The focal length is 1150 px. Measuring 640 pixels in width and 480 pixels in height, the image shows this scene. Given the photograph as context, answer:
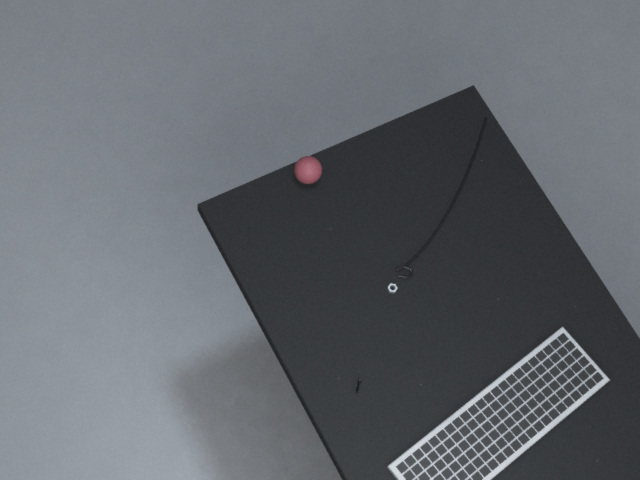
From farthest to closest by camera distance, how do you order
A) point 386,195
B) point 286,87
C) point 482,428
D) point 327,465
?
point 286,87 → point 327,465 → point 386,195 → point 482,428

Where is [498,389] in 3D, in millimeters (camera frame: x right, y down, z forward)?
(325, 272, 2103)

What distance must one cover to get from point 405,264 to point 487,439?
1.194ft

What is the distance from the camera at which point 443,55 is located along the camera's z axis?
3.376 meters

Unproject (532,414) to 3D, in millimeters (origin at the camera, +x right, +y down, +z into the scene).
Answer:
(385, 316, 2090)

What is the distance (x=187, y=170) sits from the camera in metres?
3.141

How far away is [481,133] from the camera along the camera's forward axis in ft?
7.642

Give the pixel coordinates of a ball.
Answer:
(307, 169)

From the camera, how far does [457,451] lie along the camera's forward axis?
6.720 feet

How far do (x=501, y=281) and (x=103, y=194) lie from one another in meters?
1.292

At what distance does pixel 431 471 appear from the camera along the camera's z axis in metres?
2.029

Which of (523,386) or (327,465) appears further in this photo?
(327,465)

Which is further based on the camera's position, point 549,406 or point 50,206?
point 50,206

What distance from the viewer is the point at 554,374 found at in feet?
6.974

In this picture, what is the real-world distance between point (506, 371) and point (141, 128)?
1452 mm

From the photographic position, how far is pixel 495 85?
11.001ft

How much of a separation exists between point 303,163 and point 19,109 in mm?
1258

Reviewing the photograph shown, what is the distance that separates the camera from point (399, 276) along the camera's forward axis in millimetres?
2185
